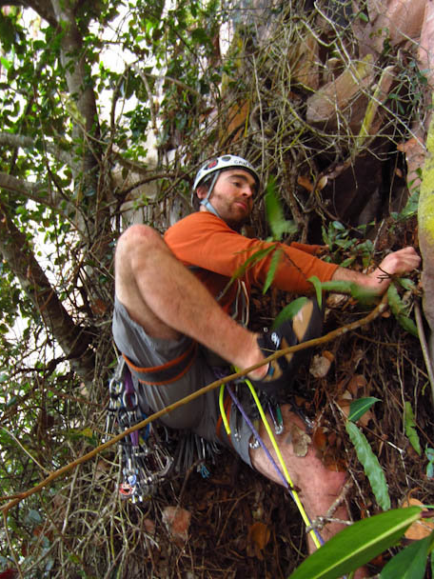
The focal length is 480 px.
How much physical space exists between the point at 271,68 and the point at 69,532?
2.80m

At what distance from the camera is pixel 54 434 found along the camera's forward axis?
254cm

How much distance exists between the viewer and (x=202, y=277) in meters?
1.86

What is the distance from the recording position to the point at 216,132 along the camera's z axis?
119 inches

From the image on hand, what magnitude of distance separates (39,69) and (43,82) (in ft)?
0.34

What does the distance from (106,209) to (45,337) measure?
0.85 m

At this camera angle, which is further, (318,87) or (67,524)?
(318,87)

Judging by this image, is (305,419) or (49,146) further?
(49,146)

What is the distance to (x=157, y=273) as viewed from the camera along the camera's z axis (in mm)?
1577

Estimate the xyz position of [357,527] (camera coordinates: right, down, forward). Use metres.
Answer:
(0.25, 0.43, 0.85)

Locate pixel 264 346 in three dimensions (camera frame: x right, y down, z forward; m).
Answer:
(0.16, 0.19, 1.61)

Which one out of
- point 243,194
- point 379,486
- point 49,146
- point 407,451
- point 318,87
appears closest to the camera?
point 379,486

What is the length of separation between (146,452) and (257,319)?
0.75m

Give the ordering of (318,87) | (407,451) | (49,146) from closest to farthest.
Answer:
1. (407,451)
2. (318,87)
3. (49,146)

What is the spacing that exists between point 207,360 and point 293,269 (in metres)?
0.49

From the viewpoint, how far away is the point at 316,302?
1569 millimetres

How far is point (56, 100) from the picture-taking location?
3229 millimetres

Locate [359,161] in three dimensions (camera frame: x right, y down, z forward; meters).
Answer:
(0.73, -0.65, 2.48)

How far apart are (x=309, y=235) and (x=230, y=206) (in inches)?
24.7

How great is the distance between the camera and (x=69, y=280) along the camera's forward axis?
273 cm

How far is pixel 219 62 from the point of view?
11.9 feet

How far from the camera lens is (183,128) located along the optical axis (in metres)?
3.14

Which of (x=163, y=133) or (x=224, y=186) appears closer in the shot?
(x=224, y=186)
